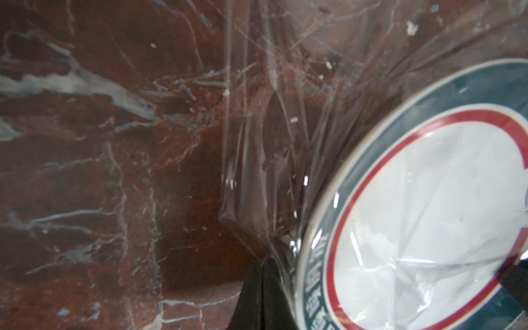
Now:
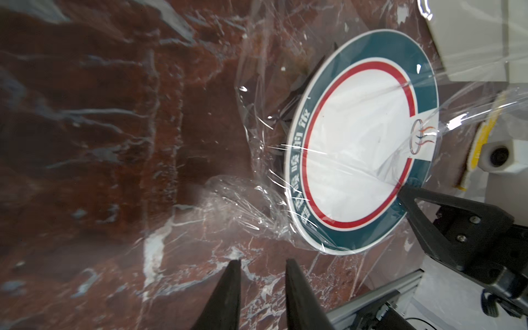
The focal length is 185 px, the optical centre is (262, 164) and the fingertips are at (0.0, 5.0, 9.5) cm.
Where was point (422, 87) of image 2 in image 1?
out of view
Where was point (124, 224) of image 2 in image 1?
[109, 321]
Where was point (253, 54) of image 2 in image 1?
[243, 112]
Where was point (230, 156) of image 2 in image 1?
[225, 242]
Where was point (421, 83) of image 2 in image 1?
out of view
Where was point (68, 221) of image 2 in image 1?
[54, 320]
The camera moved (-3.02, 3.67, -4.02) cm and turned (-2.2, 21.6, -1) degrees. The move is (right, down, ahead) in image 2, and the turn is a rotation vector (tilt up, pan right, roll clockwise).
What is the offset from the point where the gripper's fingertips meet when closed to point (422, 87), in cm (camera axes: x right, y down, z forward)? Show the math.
Same point in image 1: out of view, so can't triangulate
Depth by eye ≈ 18.4 cm
Right of the camera ≈ 16.0 cm
Down from the camera ≈ -7.1 cm
Offset = (right, down, depth) - fingertips = (16.0, -7.1, 18.4) - (0.0, 5.0, 9.5) = (16.0, -12.1, 8.9) cm
Would closing now pinch that exact spot? no
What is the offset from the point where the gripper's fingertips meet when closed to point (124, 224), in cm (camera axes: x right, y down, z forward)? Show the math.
Same point in image 1: (109, 321)
Lens distortion: small
Without the rotation = (109, 321) rotated by (2.2, -21.6, 1) degrees = (-66, 390)
Shift in x = -66 - 124 = -190 px
Pixels from centre = -66 - 262 = -328 px
Depth = (focal length * move right - pixels from centre * move ahead) / shift = (185 * (-3.02) - (-328) * (-4.02)) / (-190) = (-558.7 - 1318.56) / (-190) = -1877.26 / (-190) = 9.9 cm
Right of the camera ≈ -7.4 cm
Down from the camera ≈ 3.0 cm
Offset = (right, down, depth) - fingertips = (-7.4, 3.0, 9.9) - (0.0, 5.0, 9.5) = (-7.4, -2.0, 0.4) cm
Would closing now pinch that exact spot? no
